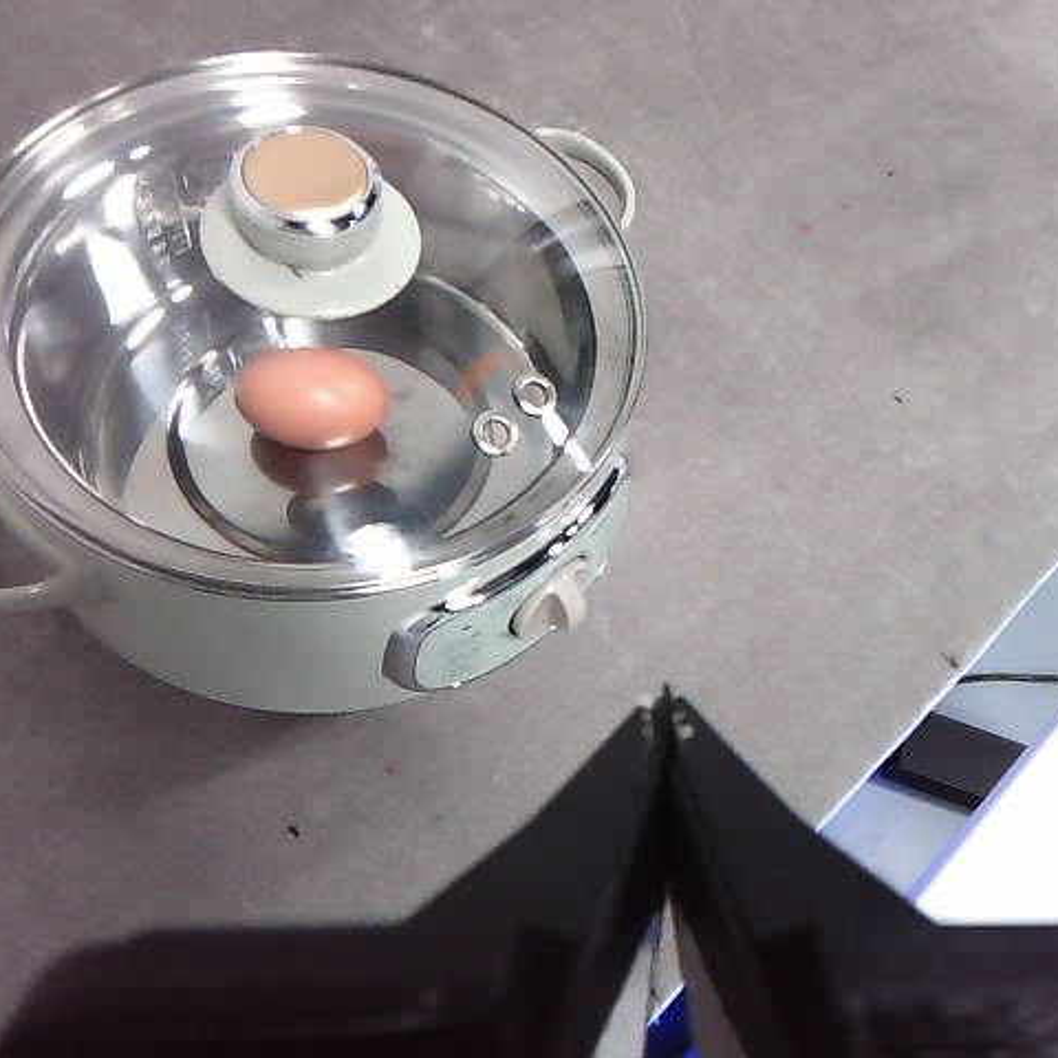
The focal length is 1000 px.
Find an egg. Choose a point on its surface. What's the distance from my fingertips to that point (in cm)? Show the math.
Where the fingertips would meet: at (663, 732), depth ≈ 13.3 cm
Egg: at (311, 397), depth ≈ 35.0 cm
Forward = object depth - fingertip depth = 35.0 - 13.3 = 21.7 cm
Right of the fingertips ≈ -12.3 cm
Down from the fingertips ≈ -7.3 cm
Distance = √(forward² + right² + down²) = √(21.7² + (-12.3)² + (-7.3)²) = 26.0 cm
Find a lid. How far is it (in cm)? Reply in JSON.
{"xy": [230, 210], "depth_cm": 32.3}
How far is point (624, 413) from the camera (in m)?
0.376
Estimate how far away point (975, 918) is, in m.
0.452
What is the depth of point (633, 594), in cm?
49.2
